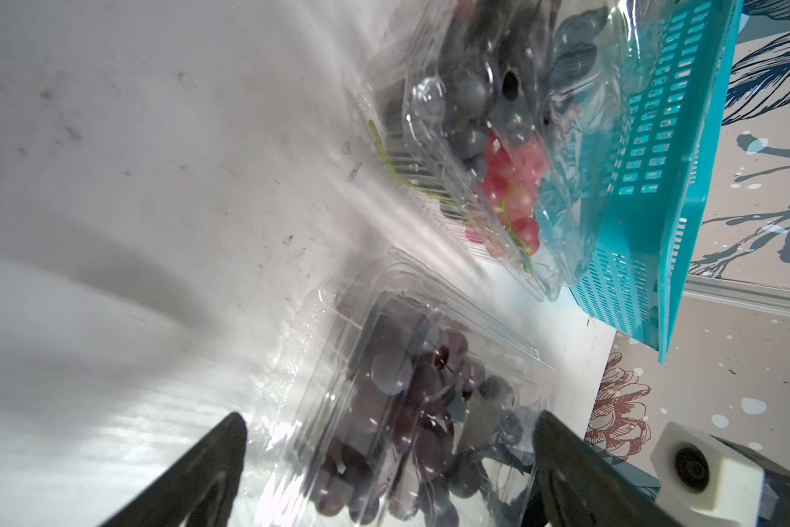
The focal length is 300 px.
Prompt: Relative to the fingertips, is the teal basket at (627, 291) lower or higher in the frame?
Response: higher

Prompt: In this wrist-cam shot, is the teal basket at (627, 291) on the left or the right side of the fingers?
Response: right

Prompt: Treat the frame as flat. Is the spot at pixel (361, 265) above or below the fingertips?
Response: above

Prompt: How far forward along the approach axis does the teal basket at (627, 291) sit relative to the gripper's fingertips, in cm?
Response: 18

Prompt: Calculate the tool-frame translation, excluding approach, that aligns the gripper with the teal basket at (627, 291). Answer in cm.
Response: 23 right and 7 down

